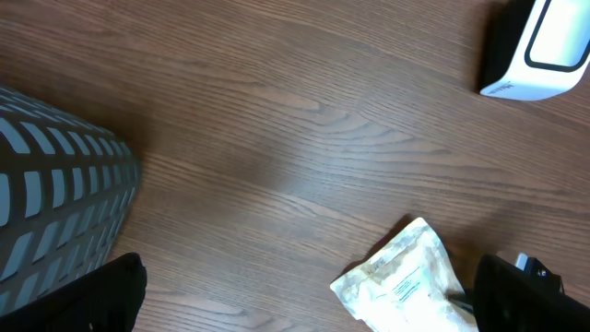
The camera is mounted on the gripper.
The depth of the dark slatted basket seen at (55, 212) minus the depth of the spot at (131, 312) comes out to 8.9cm.
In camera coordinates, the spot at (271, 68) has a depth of 37.2cm.
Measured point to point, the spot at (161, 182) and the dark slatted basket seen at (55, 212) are 19.2cm apart.
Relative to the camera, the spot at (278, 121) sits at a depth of 37.7cm.
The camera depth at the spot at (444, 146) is 39.7cm.
